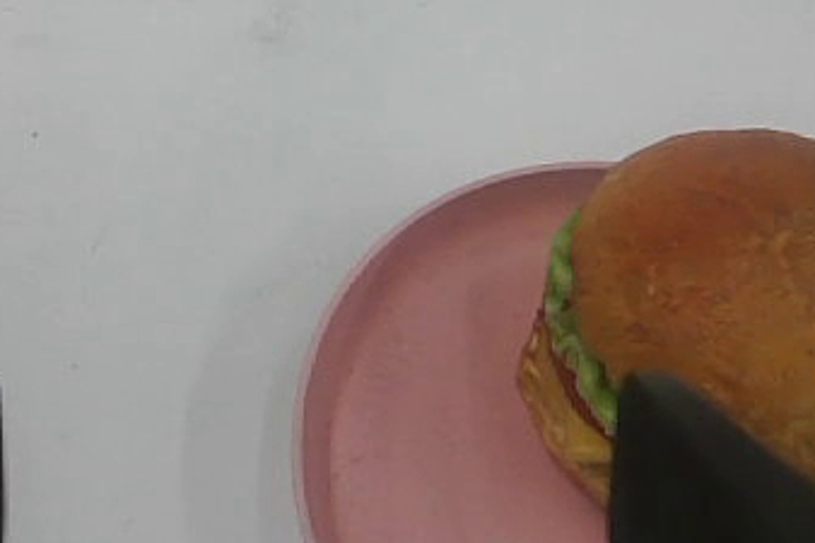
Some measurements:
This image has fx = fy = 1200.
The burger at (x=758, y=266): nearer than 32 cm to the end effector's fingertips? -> Yes.
